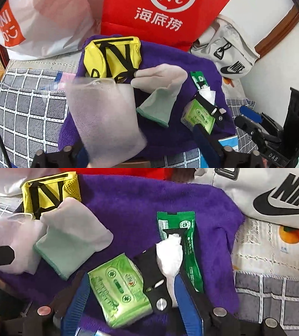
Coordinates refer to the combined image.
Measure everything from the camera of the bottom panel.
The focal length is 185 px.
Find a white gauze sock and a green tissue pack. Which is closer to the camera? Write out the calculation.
White gauze sock: at (15, 243), depth ≈ 23.4 cm
Green tissue pack: at (121, 291), depth ≈ 18.7 cm
Depths: 18.7 < 23.4
Closer to the camera: green tissue pack
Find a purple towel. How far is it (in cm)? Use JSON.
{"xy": [140, 205], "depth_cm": 28.1}
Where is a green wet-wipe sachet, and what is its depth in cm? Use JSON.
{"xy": [192, 252], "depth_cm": 21.5}
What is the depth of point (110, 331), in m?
0.157
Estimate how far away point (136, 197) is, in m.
0.284
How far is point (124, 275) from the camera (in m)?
0.195
